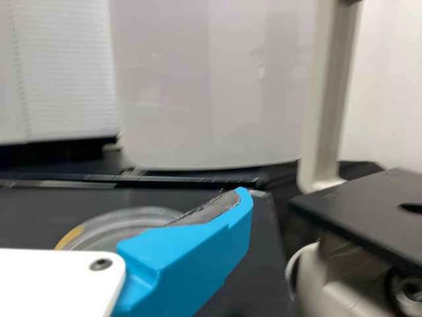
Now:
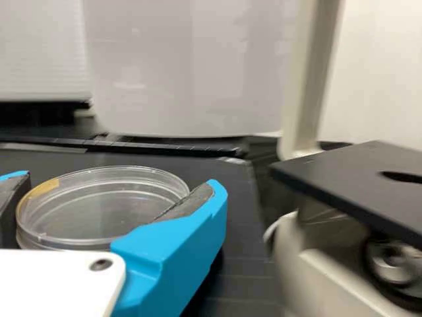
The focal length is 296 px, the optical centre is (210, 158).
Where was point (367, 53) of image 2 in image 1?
[386, 73]
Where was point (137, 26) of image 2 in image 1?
[160, 71]
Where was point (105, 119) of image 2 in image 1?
[131, 153]
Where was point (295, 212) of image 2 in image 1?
[317, 244]
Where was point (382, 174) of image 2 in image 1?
[402, 207]
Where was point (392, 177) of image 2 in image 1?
[413, 211]
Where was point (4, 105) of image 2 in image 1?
[40, 144]
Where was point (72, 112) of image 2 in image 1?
[100, 147]
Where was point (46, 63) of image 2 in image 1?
[78, 104]
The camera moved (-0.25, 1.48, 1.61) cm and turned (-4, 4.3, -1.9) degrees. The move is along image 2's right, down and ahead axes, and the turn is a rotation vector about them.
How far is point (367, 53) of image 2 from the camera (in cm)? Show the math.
Same point in image 1: (386, 73)
Lens distortion: small
Without the rotation = (386, 73) rotated by (4, -4.3, 1.9) degrees = (363, 60)
Shift in y = 60 - 53 = 7 px, too small to triangulate
Depth ~ 88.2 cm
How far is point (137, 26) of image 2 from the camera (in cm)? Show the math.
Same point in image 1: (160, 71)
Lens distortion: small
Without the rotation = (160, 71) rotated by (4, -4.3, 1.9) degrees = (139, 44)
Shift in y = 44 - 26 = 18 px
Pixels from centre = 44 - 158 = -114 px
Depth = (focal length * move down - pixels from centre * move ahead) / shift = (296 * 1.48 - (-114) * 1.61) / 18 = (438.08 - (-183.54)) / 18 = 621.62 / 18 = 34.5 cm
